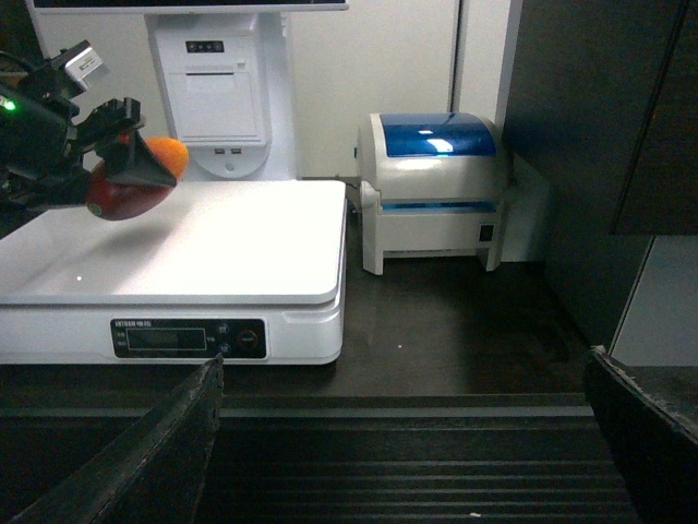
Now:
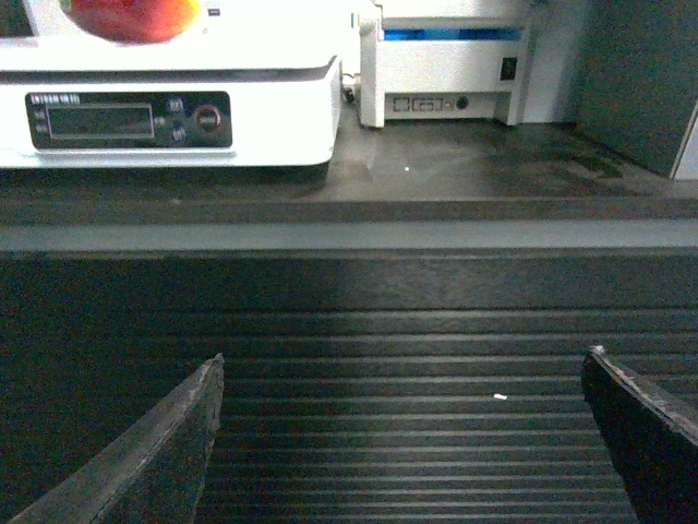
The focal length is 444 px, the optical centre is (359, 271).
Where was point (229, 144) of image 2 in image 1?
[263, 356]
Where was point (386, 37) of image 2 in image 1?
[384, 211]
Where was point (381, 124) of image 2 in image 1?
[380, 273]
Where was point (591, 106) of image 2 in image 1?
[553, 265]
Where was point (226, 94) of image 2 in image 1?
[262, 321]
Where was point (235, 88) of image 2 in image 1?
[268, 317]
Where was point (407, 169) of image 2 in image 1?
[400, 347]
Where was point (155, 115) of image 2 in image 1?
[207, 335]
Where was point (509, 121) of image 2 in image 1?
[488, 267]
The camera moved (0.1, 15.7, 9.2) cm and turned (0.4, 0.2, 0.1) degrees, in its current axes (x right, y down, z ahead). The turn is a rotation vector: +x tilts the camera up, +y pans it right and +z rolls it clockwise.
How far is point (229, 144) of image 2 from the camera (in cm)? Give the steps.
In image 1: (263, 356)
Lens distortion: small
Corrected for the turn = (263, 356) rotated by (-0.4, -0.2, -0.1) degrees = (261, 359)
Parallax in y = 359 - 144 = 215 px
Pixels from centre = 359 - 271 = 88 px
Depth = (focal length × move down - pixels from centre × move ahead) / parallax = (444 × 15.7 - 88 × 9.2) / 215 = (6970.8 - 809.6) / 215 = 6161.2 / 215 = 28.7 cm
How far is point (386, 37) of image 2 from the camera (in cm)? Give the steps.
In image 1: (384, 211)
Lens distortion: small
Corrected for the turn = (384, 211) rotated by (-0.4, -0.2, -0.1) degrees = (382, 214)
Parallax in y = 214 - 37 = 177 px
Pixels from centre = 214 - 271 = -57 px
Depth = (focal length × move down - pixels from centre × move ahead) / parallax = (444 × 15.7 - (-57) × 9.2) / 177 = (6970.8 - (-524.4)) / 177 = 7495.2 / 177 = 42.3 cm
